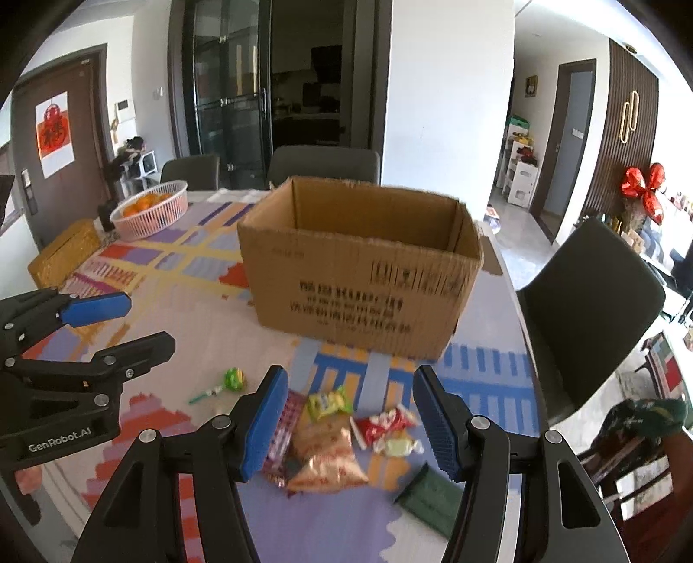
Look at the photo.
Check whether the camera can see a colourful patterned tablecloth. Write 1 for yes and 0 for no. 1
Do you see a lollipop anywhere? Write 1 for yes and 0 for no. 1
Any gold bag in view? Write 1 for yes and 0 for no. 1
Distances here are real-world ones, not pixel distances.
How long would a straight line from pixel <448, 258> to pixel <191, 133> be? about 216.1 cm
Quick one: depth of the box at pixel <360, 277>? about 24.0 cm
